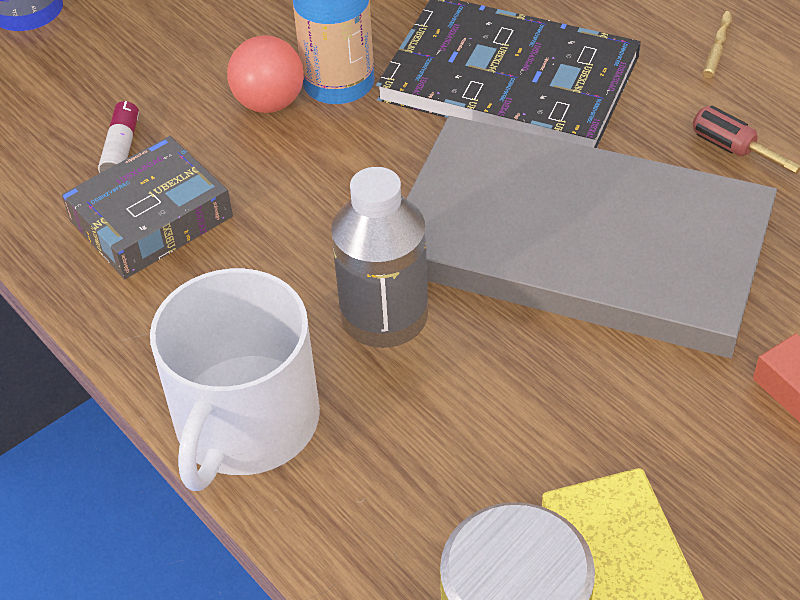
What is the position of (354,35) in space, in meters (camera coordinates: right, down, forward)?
(-0.033, -0.192, 0.987)

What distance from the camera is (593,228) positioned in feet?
2.974

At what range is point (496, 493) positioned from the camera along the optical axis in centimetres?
80.3

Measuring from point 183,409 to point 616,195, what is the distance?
0.336 m

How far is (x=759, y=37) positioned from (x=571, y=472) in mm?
437

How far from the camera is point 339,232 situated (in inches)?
32.36

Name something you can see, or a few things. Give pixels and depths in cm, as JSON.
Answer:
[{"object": "book", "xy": [510, 71], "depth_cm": 102.3}]

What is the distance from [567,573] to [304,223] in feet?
1.266

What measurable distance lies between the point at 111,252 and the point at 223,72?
0.215 meters

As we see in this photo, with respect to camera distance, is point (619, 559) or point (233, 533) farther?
point (233, 533)

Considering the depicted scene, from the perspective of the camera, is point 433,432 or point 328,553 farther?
point 433,432

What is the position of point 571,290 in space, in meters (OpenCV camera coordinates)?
(0.110, -0.006, 0.872)

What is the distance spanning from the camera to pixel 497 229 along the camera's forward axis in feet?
2.983

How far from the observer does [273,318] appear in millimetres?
835

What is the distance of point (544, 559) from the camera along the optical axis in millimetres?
650

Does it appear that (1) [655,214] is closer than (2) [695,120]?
Yes

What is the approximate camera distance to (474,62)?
1031 millimetres

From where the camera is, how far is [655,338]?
34.30 inches
